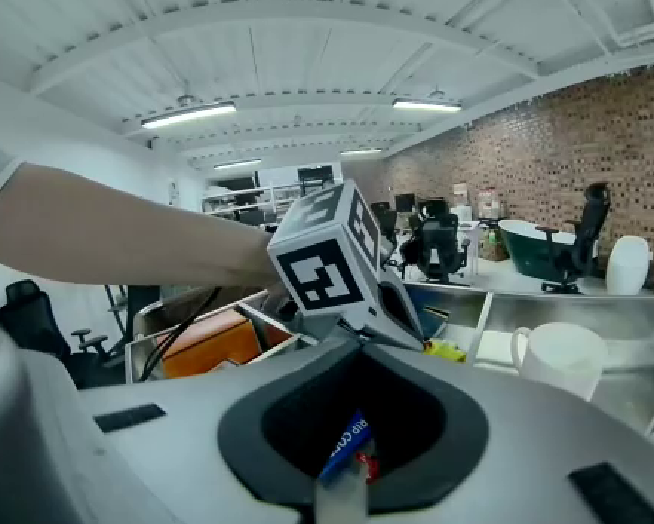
<question>Depth reading at pixel column 456, row 146, in centimetres? No need to be exact.</question>
<answer>335</answer>
<question>How far does pixel column 371, row 333 lie from the point of view of this shot, in centimetres? No need to be exact.</question>
<answer>21</answer>
<question>How far away does pixel column 362, row 166 sit from the point where this was shot, in centimetres? No need to be exact.</question>
<answer>462</answer>
